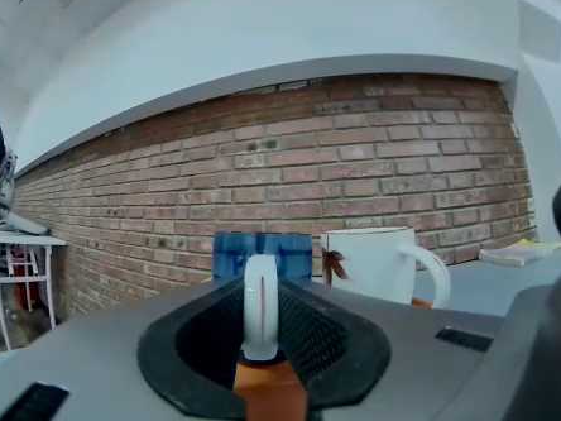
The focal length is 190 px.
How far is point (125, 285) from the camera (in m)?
0.72
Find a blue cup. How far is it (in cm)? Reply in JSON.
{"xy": [233, 248], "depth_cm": 13.5}
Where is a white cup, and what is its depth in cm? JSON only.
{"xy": [365, 261], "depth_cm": 11.3}
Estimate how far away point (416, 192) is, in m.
0.48
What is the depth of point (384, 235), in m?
0.11
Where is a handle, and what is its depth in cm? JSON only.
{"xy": [423, 257], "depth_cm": 8.9}
